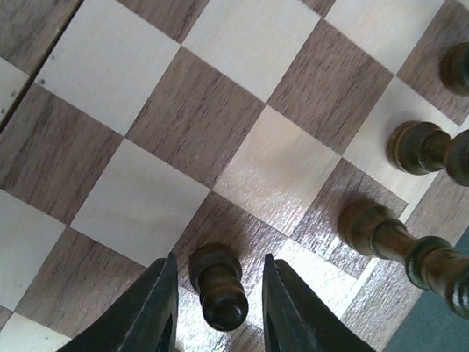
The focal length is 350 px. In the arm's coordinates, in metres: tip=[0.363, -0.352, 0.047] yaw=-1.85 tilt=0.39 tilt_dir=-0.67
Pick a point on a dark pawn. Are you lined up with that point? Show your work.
Dark pawn: at (215, 269)
Going straight down, the gripper lands at: (221, 276)
Offset right in the picture ≈ -0.002 m
Offset up in the picture ≈ 0.004 m
Picture right, in the arm's axes = (cos(yaw), sin(yaw)) = (cos(-1.85), sin(-1.85)) = (-0.276, -0.961)
Picture up, in the arm's axes = (-sin(yaw), cos(yaw)) = (0.961, -0.276)
Move = offset right × picture right + offset up × picture up = -0.002 × (-0.276, -0.961) + 0.004 × (0.961, -0.276) = (0.004, 0.001) m
New position = tip + move = (0.363, -0.352) + (0.004, 0.001) = (0.367, -0.351) m
Distance to move = √(0.004² + 0.001²) = 0.004 m
Lined up (within 0.02 m)? 0.004 < 0.02, so yes
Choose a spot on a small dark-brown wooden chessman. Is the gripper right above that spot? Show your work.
Small dark-brown wooden chessman: at (462, 278)
Going straight down, the gripper lands at: (221, 276)
Offset right in the picture ≈ 0.045 m
Offset up in the picture ≈ 0.011 m
Picture right, in the arm's axes = (cos(yaw), sin(yaw)) = (cos(-1.85), sin(-1.85)) = (-0.276, -0.961)
Picture up, in the arm's axes = (-sin(yaw), cos(yaw)) = (0.961, -0.276)
Move = offset right × picture right + offset up × picture up = 0.045 × (-0.276, -0.961) + 0.011 × (0.961, -0.276) = (-0.002, -0.046) m
New position = tip + move = (0.363, -0.352) + (-0.002, -0.046) = (0.361, -0.398) m
Distance to move = √((-0.002)² + (-0.046)²) = 0.046 m
Lined up (within 0.02 m)? 0.046 ≥ 0.02, so no
